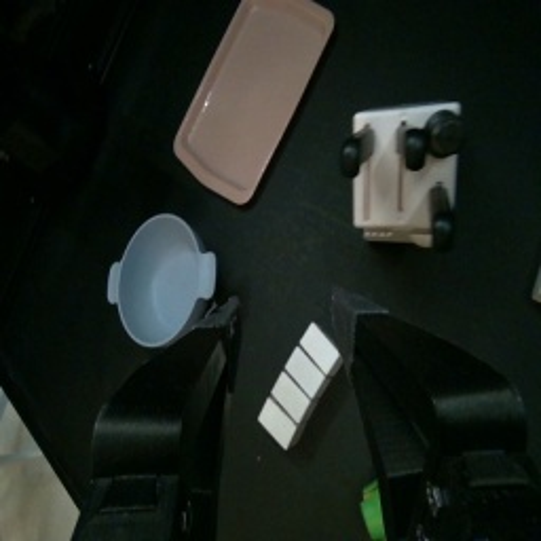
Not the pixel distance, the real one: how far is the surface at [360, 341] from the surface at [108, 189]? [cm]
About 49.9 centimeters, straight-line.
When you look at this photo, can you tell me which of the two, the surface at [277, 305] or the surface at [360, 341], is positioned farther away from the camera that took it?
The surface at [277, 305] is further.
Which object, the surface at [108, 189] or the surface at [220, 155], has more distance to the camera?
The more distant is the surface at [108, 189].
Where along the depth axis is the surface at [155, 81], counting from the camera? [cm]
51.6 centimeters, roughly.
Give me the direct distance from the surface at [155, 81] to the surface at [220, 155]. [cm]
Roughly 17.4 centimeters.
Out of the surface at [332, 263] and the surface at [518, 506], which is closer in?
The surface at [518, 506], by the look of it.
